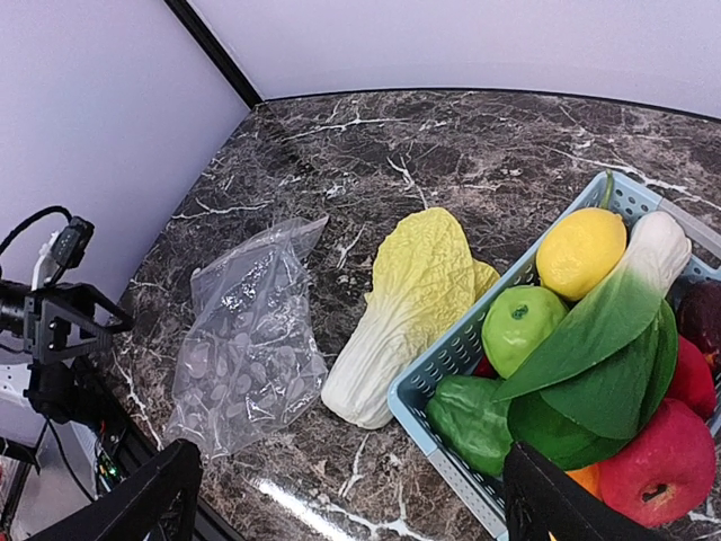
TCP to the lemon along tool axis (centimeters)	17.4
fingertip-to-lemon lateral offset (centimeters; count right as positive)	17.4
